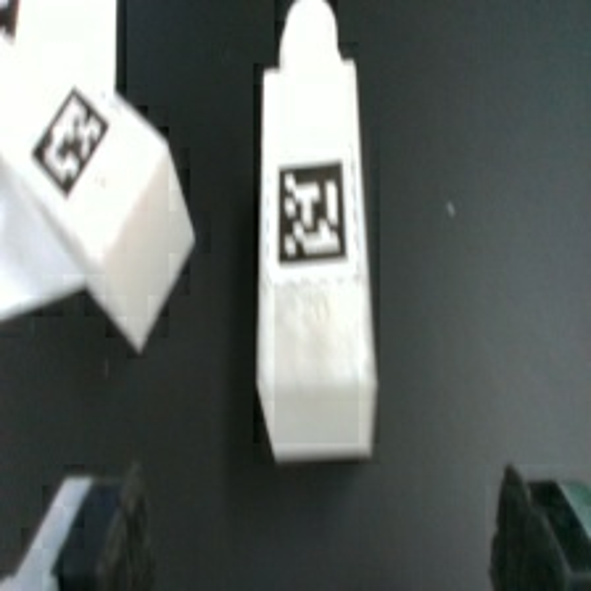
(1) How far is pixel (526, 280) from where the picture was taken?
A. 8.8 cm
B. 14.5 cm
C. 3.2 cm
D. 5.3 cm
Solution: B. 14.5 cm
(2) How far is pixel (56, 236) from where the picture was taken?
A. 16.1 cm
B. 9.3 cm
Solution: A. 16.1 cm
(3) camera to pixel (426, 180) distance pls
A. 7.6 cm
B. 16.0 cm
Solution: B. 16.0 cm
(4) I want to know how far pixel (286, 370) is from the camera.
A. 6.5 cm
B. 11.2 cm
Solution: B. 11.2 cm
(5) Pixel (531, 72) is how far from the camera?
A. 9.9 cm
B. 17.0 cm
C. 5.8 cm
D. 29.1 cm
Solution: B. 17.0 cm
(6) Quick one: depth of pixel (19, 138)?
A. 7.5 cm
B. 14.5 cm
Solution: B. 14.5 cm
